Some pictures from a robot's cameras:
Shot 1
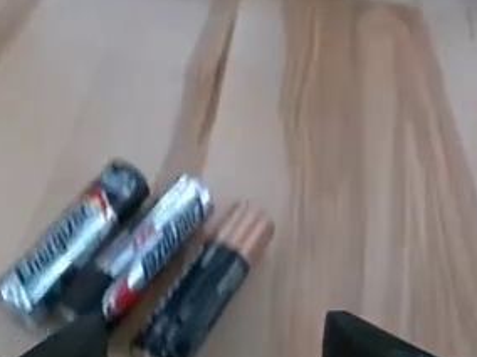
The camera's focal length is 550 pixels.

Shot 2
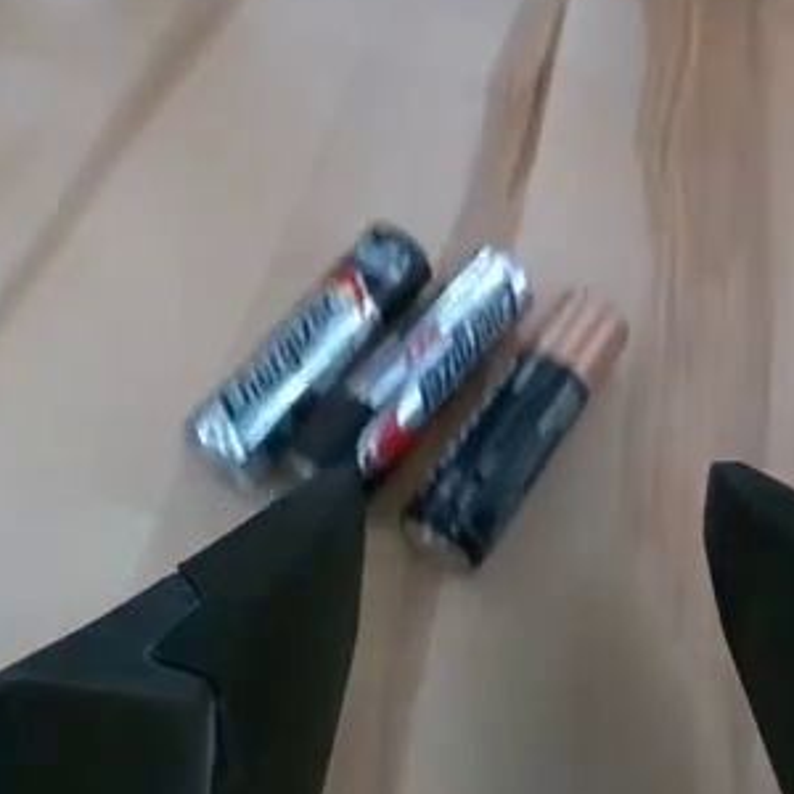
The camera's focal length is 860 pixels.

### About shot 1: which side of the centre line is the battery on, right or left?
Left.

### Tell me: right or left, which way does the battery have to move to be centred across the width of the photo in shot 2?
Right.

